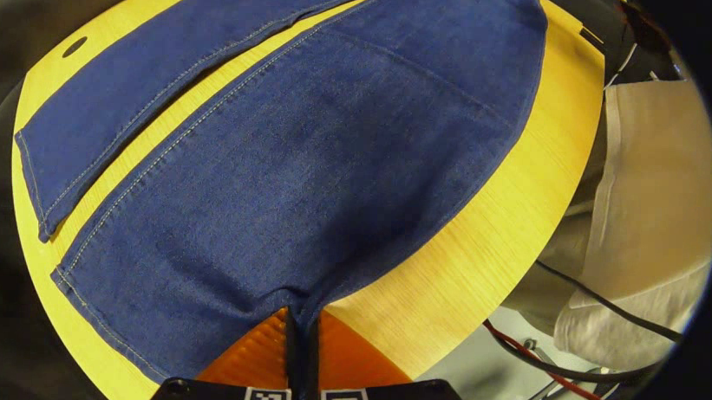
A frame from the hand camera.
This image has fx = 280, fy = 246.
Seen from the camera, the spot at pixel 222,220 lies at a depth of 5.3 inches.
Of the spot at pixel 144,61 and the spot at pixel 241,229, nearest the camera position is the spot at pixel 241,229.
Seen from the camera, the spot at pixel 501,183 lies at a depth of 6.2 inches.
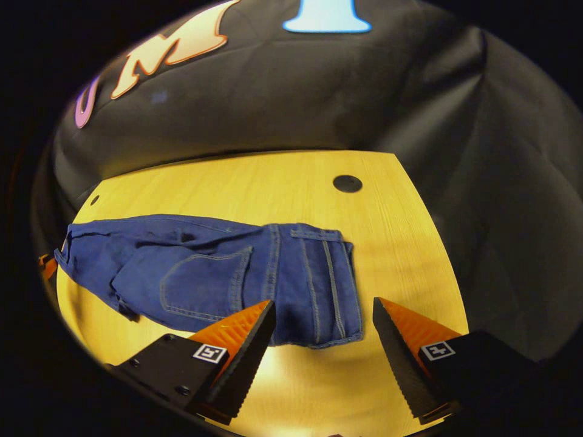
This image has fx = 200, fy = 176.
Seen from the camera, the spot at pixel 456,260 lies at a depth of 15.3 inches.
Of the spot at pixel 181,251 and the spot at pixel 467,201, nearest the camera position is the spot at pixel 181,251.
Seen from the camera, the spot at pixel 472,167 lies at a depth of 11.8 inches.
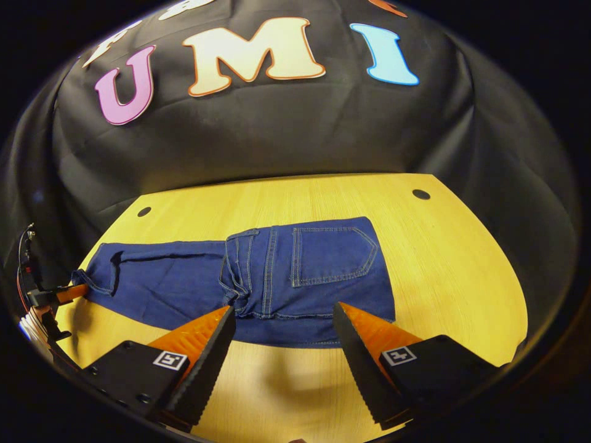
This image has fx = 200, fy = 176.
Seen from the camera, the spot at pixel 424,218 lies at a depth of 15.7 inches.
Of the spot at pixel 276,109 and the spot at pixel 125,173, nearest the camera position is the spot at pixel 276,109.
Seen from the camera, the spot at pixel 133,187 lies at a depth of 23.5 inches.
